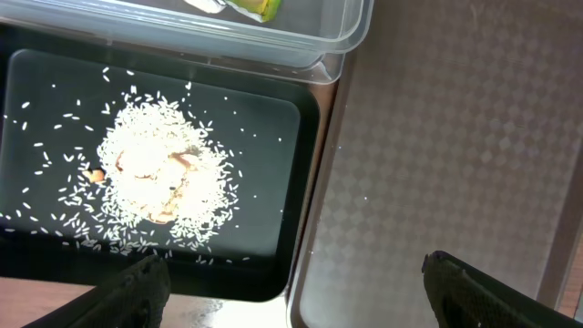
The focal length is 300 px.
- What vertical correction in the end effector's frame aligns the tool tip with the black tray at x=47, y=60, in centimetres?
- Move the gripper 4.2 cm up.
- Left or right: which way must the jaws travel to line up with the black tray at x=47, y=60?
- Going by the photo, left.
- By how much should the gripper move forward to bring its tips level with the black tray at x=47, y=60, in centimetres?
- Still 18.8 cm.
